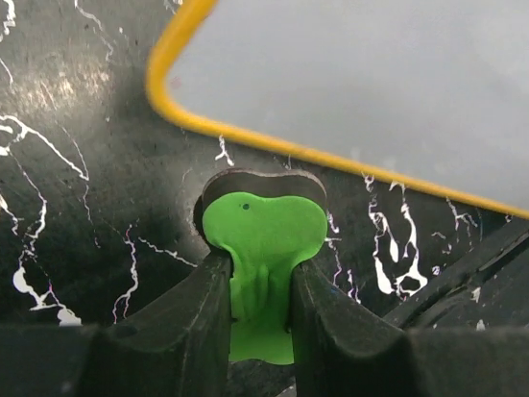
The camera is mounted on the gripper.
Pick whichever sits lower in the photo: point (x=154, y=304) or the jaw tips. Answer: point (x=154, y=304)
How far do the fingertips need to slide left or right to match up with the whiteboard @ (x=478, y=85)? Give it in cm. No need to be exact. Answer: right by 9 centimeters
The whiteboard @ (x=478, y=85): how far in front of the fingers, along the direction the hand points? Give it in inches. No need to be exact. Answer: about 2 inches
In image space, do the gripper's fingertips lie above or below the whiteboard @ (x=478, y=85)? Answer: below
